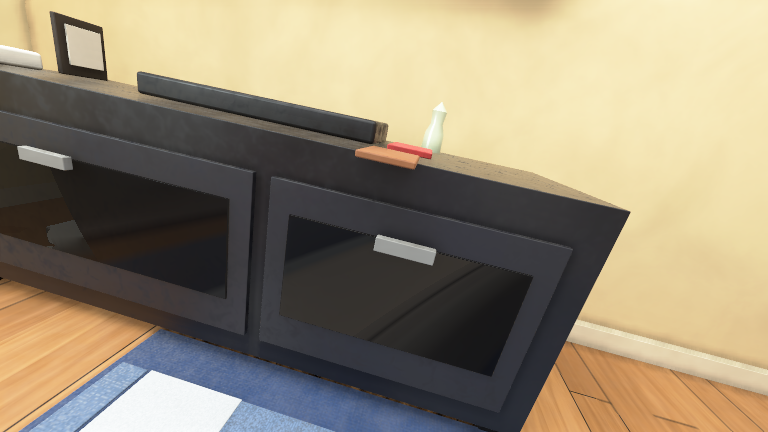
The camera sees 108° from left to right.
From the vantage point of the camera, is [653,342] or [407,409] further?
[653,342]

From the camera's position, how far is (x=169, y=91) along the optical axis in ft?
2.56

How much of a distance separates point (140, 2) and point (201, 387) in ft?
4.69

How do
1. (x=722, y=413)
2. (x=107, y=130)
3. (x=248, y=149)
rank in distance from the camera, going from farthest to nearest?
(x=722, y=413)
(x=107, y=130)
(x=248, y=149)

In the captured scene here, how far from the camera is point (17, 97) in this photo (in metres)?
0.65

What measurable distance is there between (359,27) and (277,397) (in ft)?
3.87

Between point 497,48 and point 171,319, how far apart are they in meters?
1.30

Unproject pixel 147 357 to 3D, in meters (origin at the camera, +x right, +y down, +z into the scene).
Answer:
(-0.605, 0.362, 0.718)

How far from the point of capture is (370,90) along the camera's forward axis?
1061mm

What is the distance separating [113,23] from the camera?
1151mm

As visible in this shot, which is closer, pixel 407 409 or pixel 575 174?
pixel 407 409

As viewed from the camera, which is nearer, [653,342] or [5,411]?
[5,411]

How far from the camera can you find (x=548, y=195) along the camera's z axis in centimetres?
51.6

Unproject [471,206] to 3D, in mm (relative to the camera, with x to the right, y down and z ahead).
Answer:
(170, -18, 544)

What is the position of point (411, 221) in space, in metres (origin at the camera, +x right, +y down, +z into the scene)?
(0.055, 0.011, 0.560)

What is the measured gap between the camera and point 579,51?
921mm

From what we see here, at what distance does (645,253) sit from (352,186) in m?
1.18

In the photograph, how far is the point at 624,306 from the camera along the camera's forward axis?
44.59 inches

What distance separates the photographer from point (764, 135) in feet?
2.96

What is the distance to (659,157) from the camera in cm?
96.8

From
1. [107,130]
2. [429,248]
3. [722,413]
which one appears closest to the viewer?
[429,248]

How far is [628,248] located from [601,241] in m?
0.76

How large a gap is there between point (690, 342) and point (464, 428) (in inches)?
43.84
